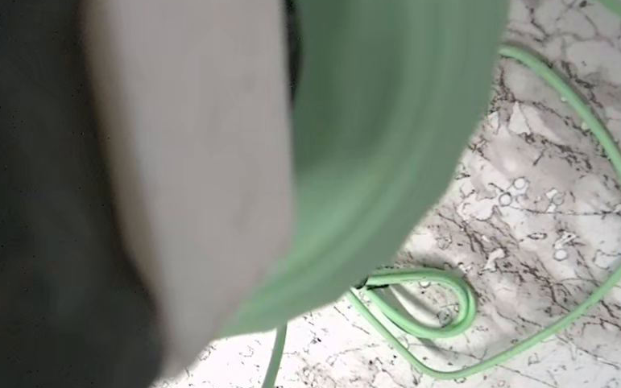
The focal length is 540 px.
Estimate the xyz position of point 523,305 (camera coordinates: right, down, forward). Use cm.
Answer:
(9.3, 4.9, 27.0)

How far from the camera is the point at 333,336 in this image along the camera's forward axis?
0.273 m

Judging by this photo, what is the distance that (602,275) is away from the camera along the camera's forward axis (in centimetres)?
26.8

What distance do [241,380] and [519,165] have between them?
0.528ft

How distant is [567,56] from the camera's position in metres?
0.257

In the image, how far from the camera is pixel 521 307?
27.0 cm

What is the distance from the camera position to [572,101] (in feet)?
0.851

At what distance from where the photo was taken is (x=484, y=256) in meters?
0.267

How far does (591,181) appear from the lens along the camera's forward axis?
26.3 centimetres

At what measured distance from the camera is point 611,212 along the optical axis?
0.264 meters

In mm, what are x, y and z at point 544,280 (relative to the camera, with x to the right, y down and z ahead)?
(101, 38, 268)

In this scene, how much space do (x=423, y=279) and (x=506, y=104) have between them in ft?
0.256

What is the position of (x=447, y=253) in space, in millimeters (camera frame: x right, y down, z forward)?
(59, 27, 267)

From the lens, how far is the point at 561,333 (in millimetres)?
271
